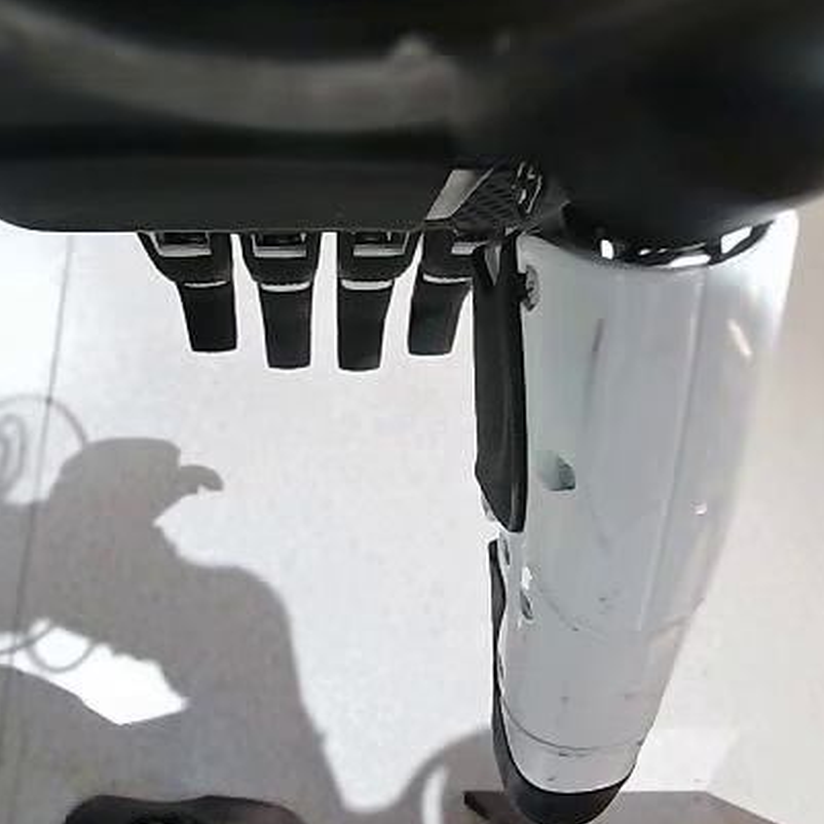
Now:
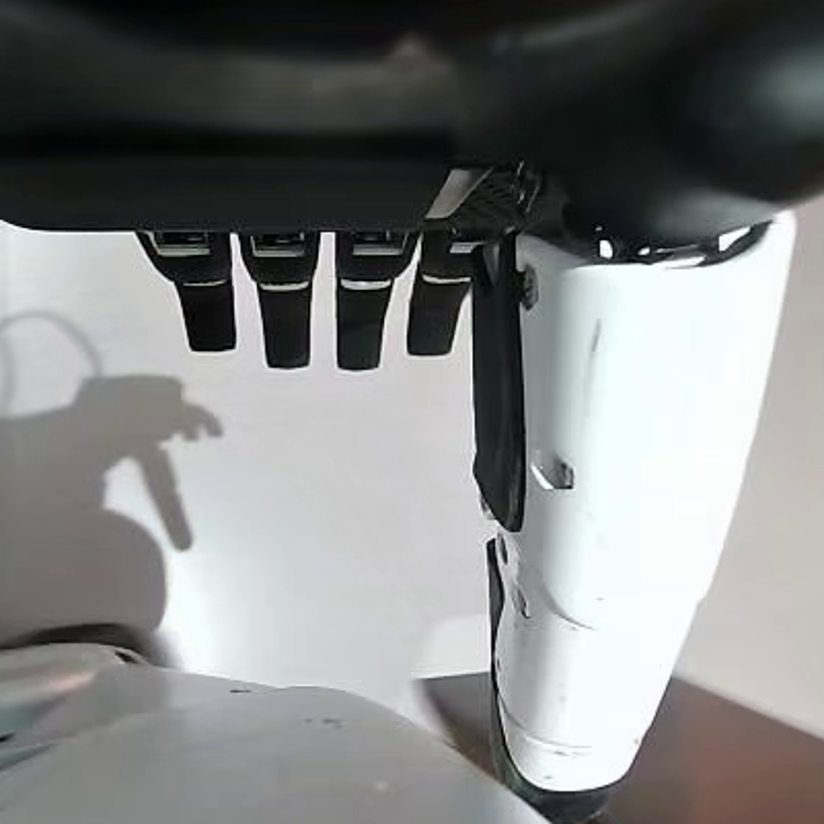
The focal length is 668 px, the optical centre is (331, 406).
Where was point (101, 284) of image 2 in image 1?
[169, 320]
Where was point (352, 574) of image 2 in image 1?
[381, 657]
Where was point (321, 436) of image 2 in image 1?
[365, 504]
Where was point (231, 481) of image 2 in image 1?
[267, 536]
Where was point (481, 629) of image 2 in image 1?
hidden
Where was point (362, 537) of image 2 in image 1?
[396, 618]
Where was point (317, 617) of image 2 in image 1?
[339, 700]
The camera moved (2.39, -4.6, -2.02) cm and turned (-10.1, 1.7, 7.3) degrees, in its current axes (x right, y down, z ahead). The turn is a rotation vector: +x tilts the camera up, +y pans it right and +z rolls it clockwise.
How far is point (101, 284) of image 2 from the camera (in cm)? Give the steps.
In image 1: (169, 320)
Lens distortion: small
Corrected for the turn = (169, 320) rotated by (10.1, -1.7, -7.3) degrees = (124, 219)
Shift in y = 219 - 284 = -65 px
Pixels from centre = 219 - 406 = -187 px
Depth = (focal length * move down - pixels from centre * move ahead) / shift = (668 * (-4.6) - (-187) * (-2.02)) / (-65) = (-3072.8 - 377.74) / (-65) = -3450.54 / (-65) = 53.1 cm
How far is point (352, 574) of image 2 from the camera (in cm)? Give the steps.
In image 1: (381, 657)
Lens distortion: small
Corrected for the turn = (381, 657) rotated by (10.1, -1.7, -7.3) degrees = (382, 523)
Shift in y = 523 - 574 = -51 px
Pixels from centre = 523 - 406 = 117 px
Depth = (focal length * move down - pixels from centre * move ahead) / shift = (668 * (-4.6) - 117 * (-2.02)) / (-51) = (-3072.8 - (-236.34)) / (-51) = -2836.46 / (-51) = 55.6 cm
